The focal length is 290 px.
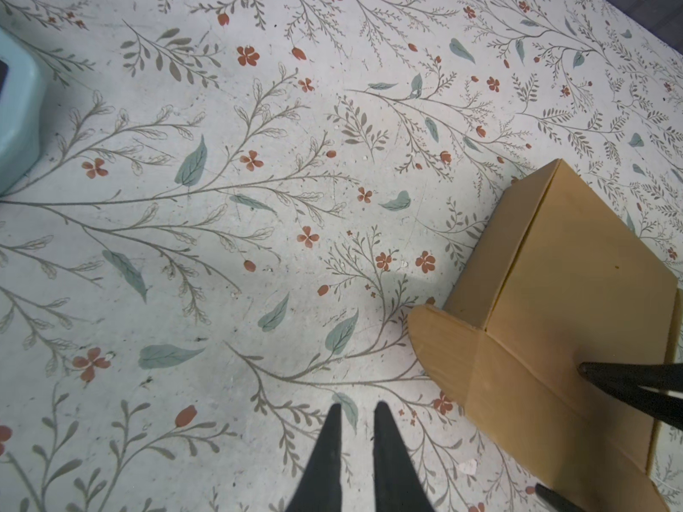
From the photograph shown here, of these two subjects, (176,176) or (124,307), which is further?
(176,176)

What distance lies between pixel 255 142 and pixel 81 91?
101 millimetres

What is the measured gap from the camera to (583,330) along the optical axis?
178 mm

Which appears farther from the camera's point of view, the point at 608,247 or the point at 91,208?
the point at 608,247

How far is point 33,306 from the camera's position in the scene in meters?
0.156

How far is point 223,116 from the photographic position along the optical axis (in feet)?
0.664

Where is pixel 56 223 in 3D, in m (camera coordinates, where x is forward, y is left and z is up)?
(0.166, 0.155, 0.017)

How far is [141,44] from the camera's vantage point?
198 mm

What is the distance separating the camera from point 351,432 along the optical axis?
0.182m

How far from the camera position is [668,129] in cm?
35.8

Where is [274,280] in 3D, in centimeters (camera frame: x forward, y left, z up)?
(18.9, 4.3, -1.5)

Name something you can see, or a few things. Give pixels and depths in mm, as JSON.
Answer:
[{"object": "half-folded brown corrugated cardboard box", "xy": [569, 282], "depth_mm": 183}]

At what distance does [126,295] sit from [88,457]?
75mm

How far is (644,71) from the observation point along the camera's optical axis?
14.63 inches

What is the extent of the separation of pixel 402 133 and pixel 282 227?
12.8 centimetres

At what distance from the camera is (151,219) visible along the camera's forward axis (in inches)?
7.02

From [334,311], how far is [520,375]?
115mm

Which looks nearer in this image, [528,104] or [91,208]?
[91,208]
